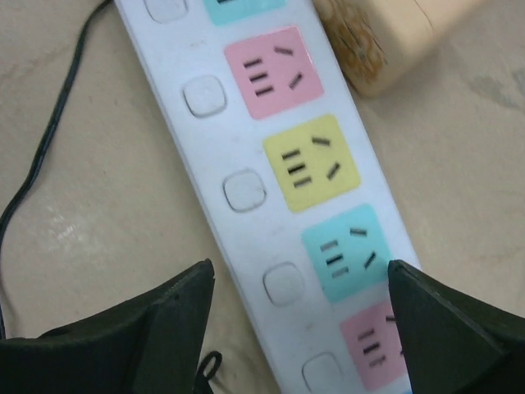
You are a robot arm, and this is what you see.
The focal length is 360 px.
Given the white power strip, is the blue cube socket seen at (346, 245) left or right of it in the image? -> right
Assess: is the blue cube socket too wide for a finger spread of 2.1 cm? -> Yes.
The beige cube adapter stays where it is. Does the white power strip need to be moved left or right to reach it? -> right
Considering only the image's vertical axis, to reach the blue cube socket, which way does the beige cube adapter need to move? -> down
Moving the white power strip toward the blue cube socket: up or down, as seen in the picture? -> down
